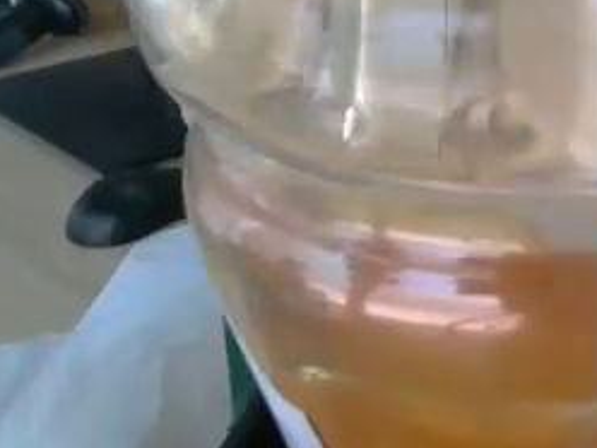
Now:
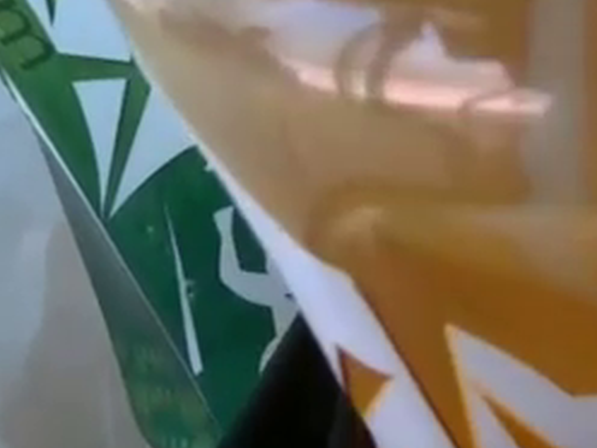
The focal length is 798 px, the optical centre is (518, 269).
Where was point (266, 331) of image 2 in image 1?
hidden
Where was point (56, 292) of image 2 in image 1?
[182, 389]
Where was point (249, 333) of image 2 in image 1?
hidden
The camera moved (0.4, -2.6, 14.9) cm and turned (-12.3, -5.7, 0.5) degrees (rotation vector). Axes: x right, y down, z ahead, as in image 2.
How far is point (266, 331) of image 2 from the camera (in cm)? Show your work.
In image 1: hidden, so can't triangulate
Estimated depth ≈ 13.0 cm
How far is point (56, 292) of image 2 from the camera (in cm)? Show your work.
In image 1: (182, 389)
Lens distortion: small
Corrected for the turn = (182, 389) rotated by (12.3, 5.7, -0.5) degrees = (275, 218)
Shift in x = 275 − 56 = 219 px
Pixels from centre = 275 − 518 = -243 px
Depth = (focal length × move right − pixels from centre × move ahead) / shift = (798 × 0.4 − (-243) × 14.9) / 219 = (319.2 − (-3620.7)) / 219 = 3939.9 / 219 = 18.0 cm
